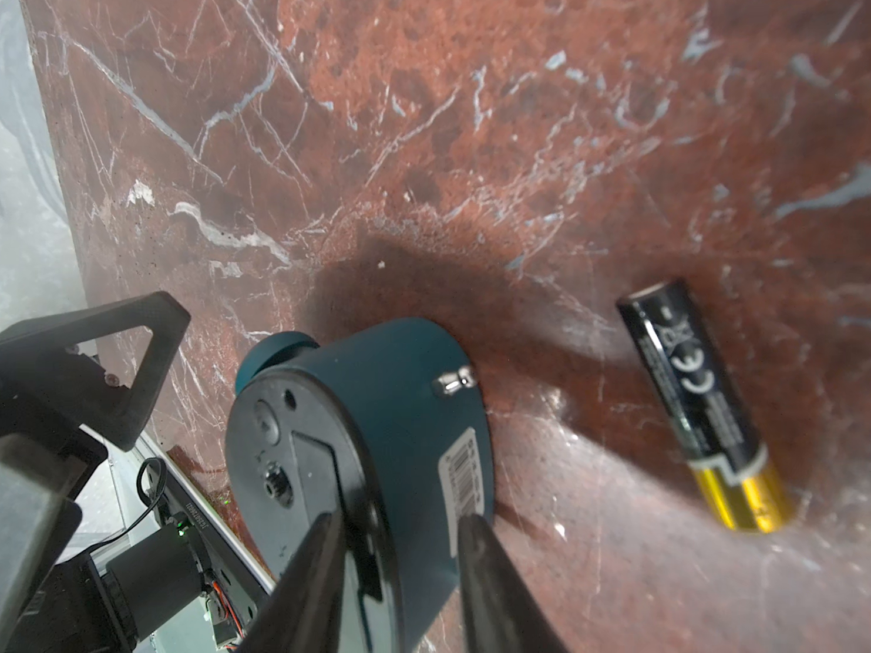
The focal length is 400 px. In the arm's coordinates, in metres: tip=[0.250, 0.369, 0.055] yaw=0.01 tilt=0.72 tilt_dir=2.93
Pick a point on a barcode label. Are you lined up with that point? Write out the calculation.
Barcode label: at (460, 463)
Going straight down, the gripper lands at: (400, 529)
Offset right in the picture ≈ 0.001 m
Offset up in the picture ≈ 0.004 m
Picture right, in the arm's axes = (cos(yaw), sin(yaw)) = (cos(0.01), sin(0.01)) = (1.000, 0.010)
Picture up, in the arm's axes = (-sin(yaw), cos(yaw)) = (-0.010, 1.000)
Move = offset right × picture right + offset up × picture up = 0.001 × (1.000, 0.010) + 0.004 × (-0.010, 1.000) = (0.001, 0.004) m
Target = tip + move = (0.250, 0.369) + (0.001, 0.004) = (0.251, 0.373) m
Length of the move = √(0.001² + 0.004²) = 0.004 m
Lined up (within 0.02 m)? 0.004 < 0.02, so yes
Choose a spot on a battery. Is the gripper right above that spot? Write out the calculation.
Battery: at (718, 436)
Going straight down, the gripper lands at: (400, 529)
Offset right in the picture ≈ 0.053 m
Offset up in the picture ≈ 0.031 m
Picture right, in the arm's axes = (cos(yaw), sin(yaw)) = (cos(0.01), sin(0.01)) = (1.000, 0.010)
Picture up, in the arm's axes = (-sin(yaw), cos(yaw)) = (-0.010, 1.000)
Move = offset right × picture right + offset up × picture up = 0.053 × (1.000, 0.010) + 0.031 × (-0.010, 1.000) = (0.053, 0.032) m
Target = tip + move = (0.250, 0.369) + (0.053, 0.032) = (0.303, 0.401) m
Length of the move = √(0.053² + 0.032²) = 0.062 m
Lined up (within 0.02 m)? 0.062 ≥ 0.02, so no
